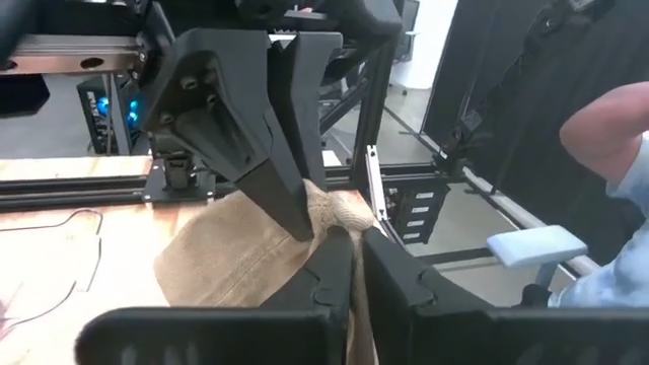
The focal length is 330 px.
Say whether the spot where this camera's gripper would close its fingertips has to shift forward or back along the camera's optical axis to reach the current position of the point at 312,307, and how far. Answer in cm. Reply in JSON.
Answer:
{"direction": "back", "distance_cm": 5.1}

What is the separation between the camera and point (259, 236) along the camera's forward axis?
0.13 meters

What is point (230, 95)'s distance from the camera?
0.364 ft

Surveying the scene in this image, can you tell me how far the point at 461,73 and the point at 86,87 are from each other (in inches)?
106.53

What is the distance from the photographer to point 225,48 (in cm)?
11.0

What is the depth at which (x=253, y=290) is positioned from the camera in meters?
0.13

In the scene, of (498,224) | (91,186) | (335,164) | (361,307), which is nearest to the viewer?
(361,307)

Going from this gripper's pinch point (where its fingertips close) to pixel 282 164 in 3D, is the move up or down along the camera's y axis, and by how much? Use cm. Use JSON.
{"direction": "up", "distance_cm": 2.7}

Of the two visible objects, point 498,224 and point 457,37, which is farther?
point 457,37

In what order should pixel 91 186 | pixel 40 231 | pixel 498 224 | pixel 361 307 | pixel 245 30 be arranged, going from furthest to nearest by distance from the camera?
pixel 498 224 → pixel 91 186 → pixel 40 231 → pixel 245 30 → pixel 361 307

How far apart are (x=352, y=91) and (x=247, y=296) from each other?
1.742 feet

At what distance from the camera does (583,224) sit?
1.85 m

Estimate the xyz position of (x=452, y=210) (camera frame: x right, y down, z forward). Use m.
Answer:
(0.845, 0.166, 2.193)

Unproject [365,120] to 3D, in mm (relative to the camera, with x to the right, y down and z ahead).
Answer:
(76, -127, 637)

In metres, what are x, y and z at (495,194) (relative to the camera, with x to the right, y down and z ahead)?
(1.233, 0.063, 2.387)

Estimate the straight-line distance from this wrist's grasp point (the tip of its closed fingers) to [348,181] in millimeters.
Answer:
613

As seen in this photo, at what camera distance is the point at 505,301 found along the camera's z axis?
156.8 centimetres

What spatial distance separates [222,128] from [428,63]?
3944 millimetres

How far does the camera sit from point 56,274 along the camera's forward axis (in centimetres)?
45.4

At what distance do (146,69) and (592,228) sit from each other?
2.31 meters

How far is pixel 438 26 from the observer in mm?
3441

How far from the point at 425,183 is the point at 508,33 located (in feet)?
6.45

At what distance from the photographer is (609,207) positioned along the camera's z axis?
1.72 metres

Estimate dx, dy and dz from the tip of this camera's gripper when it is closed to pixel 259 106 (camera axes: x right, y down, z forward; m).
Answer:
(-0.034, -0.047, 0.008)

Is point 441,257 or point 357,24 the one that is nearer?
point 357,24

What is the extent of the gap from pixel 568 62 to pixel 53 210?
234.7cm

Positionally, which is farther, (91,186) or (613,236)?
(613,236)
